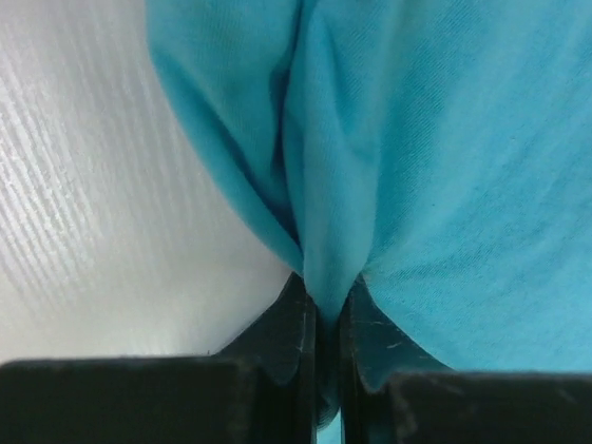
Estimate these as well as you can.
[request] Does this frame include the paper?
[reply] No
